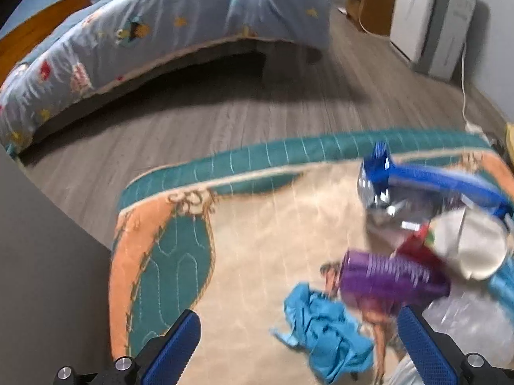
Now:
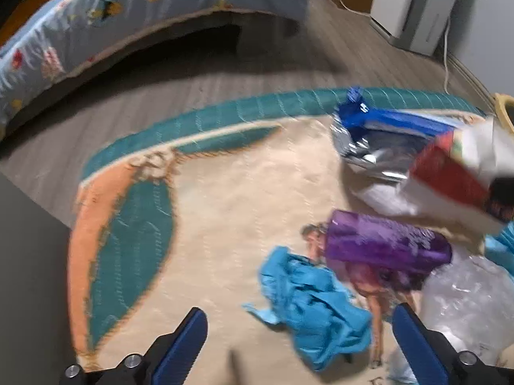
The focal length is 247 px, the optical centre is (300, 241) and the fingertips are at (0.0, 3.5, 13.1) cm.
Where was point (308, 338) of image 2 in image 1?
[321, 358]
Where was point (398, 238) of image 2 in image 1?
[402, 272]
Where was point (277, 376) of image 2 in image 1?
out of view
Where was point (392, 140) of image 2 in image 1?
[410, 195]
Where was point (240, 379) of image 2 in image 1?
out of view
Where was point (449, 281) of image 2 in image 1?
[443, 313]
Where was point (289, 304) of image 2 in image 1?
[306, 330]
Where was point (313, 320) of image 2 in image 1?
[325, 344]
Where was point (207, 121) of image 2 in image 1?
[239, 164]
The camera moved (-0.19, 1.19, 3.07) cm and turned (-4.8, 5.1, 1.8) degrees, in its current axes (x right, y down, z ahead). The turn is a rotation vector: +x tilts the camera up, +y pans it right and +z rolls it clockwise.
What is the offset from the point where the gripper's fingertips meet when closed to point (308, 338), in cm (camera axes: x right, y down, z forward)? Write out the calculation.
Same point in image 1: (321, 358)
Lens distortion: small
Without the rotation = (321, 358) rotated by (4.8, -5.1, -1.8) degrees = (302, 333)
Shift in x = 302 − 308 = -6 px, too small to triangulate
Depth ≈ 11.3 cm
Right of the camera ≈ 0.4 cm
Down from the camera ≈ 4.7 cm
Offset = (right, down, depth) − fingertips = (0.4, 4.7, 11.3) − (0.0, 3.5, 13.1) = (0.4, 1.2, -1.8) cm
Between the fingers? yes
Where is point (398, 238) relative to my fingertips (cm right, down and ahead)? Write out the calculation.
Same point in image 1: (402, 272)
Lens distortion: too large to triangulate
Depth ≈ 14.5 cm
Right of the camera ≈ 6.1 cm
Down from the camera ≈ -0.2 cm
Offset = (right, down, depth) − fingertips = (6.1, -0.2, 14.5) − (0.0, 3.5, 13.1) = (6.1, -3.7, 1.4) cm
Between the fingers? no
